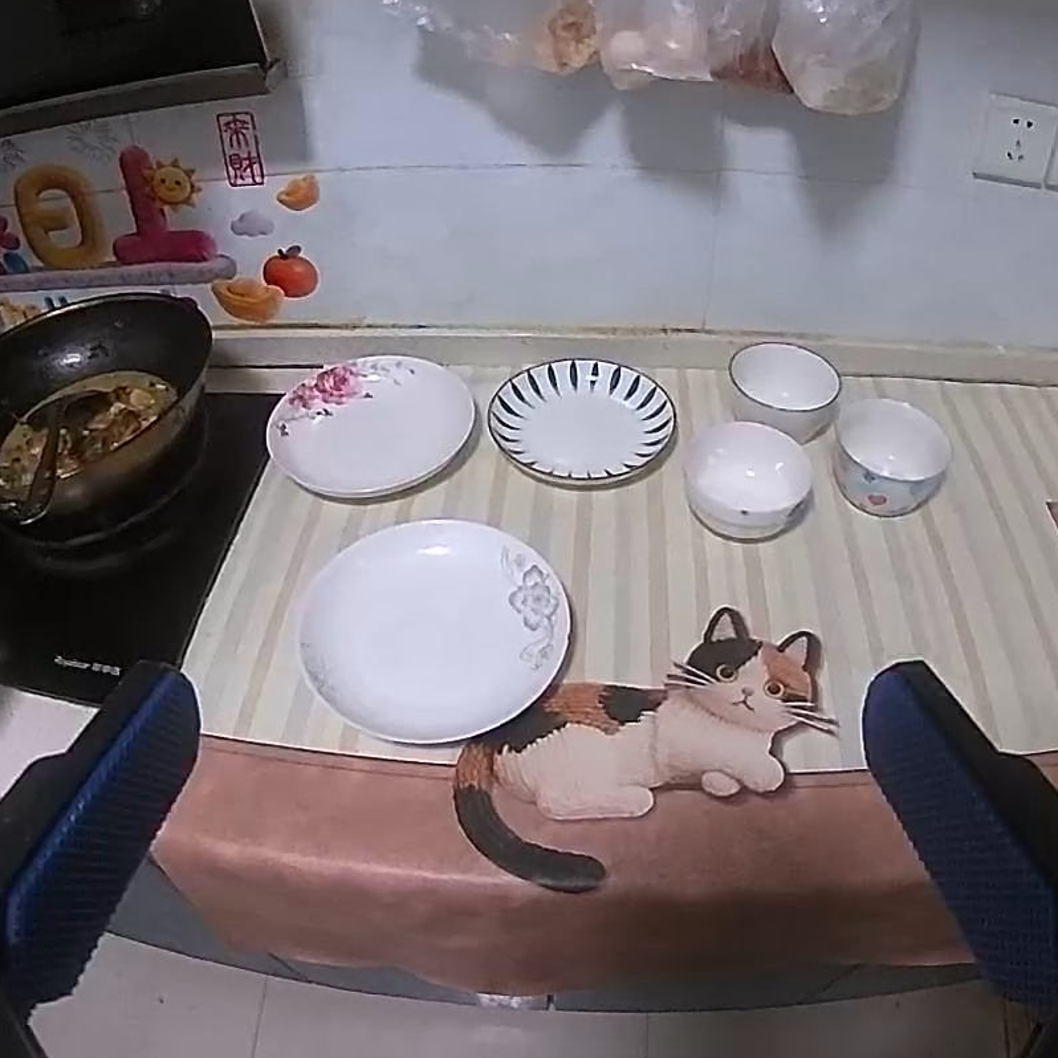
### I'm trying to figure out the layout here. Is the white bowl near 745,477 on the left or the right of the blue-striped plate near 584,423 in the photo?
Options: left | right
right

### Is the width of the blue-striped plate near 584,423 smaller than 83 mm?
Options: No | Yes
No

